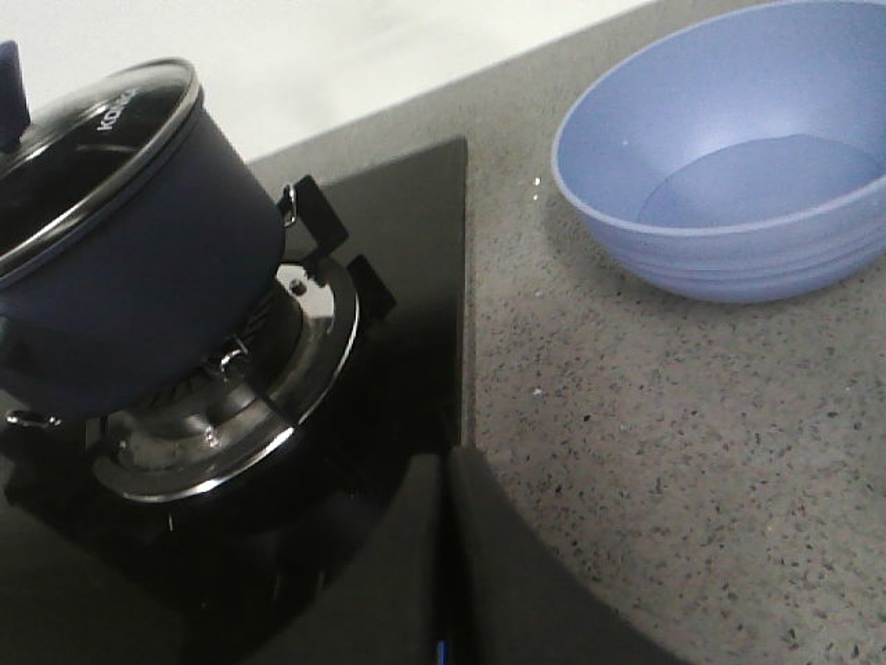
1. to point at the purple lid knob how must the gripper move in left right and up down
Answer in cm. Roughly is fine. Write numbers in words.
eighteen centimetres to the left and five centimetres up
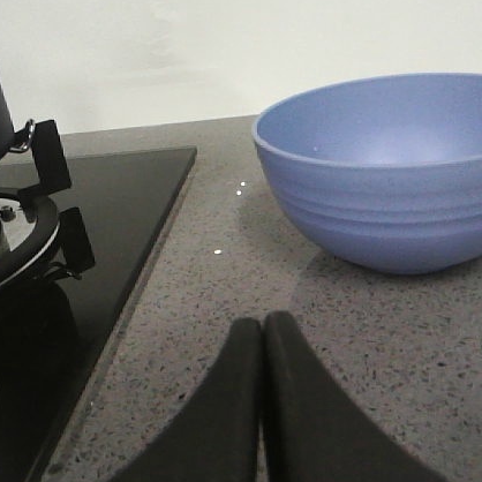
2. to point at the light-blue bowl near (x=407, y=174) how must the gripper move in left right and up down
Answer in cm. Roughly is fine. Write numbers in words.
five centimetres to the right and one centimetre up
